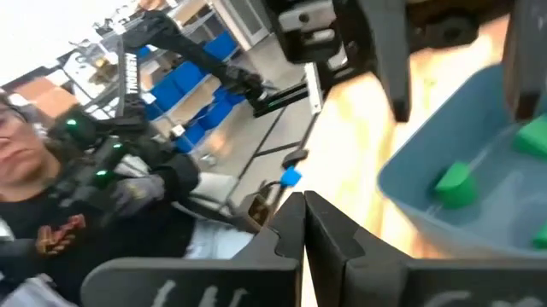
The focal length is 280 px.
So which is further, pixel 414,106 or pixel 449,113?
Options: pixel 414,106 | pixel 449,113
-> pixel 414,106
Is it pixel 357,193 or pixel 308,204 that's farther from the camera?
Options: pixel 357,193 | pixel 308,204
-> pixel 357,193
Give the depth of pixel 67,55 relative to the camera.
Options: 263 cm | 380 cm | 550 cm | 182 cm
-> 263 cm
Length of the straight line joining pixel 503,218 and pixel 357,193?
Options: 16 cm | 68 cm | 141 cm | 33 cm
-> 16 cm
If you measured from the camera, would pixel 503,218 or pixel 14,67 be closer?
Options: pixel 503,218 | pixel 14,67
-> pixel 503,218
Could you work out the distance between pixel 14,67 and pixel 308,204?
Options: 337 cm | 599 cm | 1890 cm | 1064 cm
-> 337 cm
